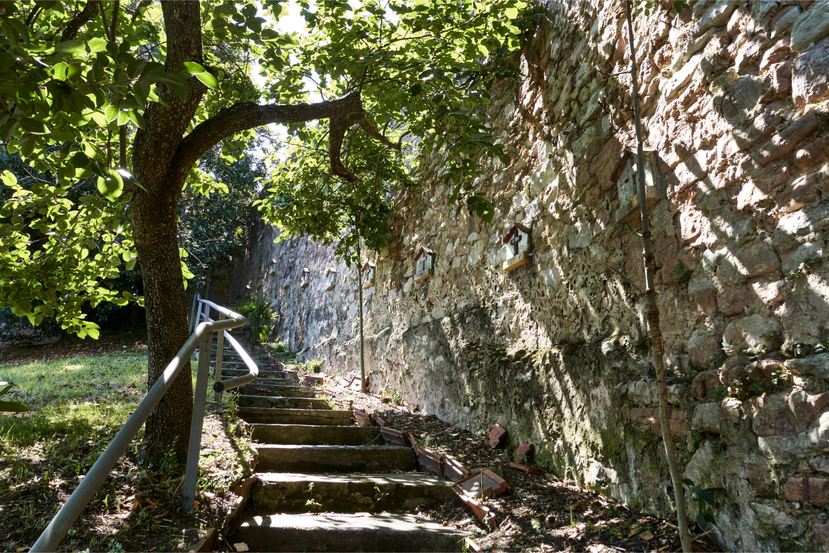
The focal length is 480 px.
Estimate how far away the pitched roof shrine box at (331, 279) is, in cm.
704.3
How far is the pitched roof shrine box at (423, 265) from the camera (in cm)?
462.1
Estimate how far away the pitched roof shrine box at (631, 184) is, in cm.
218.8
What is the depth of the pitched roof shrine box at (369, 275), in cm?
590.2
